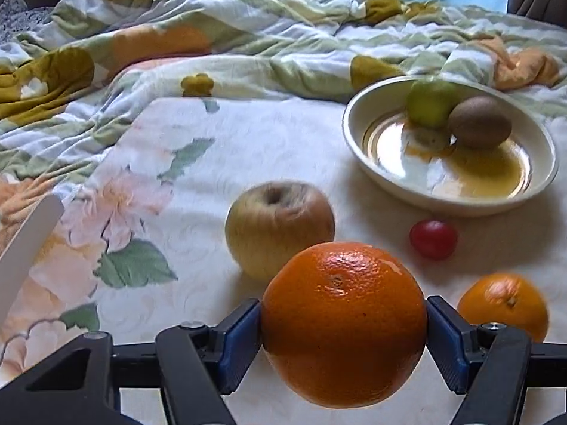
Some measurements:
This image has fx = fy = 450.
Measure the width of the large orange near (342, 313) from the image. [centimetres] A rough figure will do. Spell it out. five centimetres
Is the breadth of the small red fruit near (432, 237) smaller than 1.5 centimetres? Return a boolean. false
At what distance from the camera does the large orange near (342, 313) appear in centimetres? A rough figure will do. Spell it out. twelve centimetres
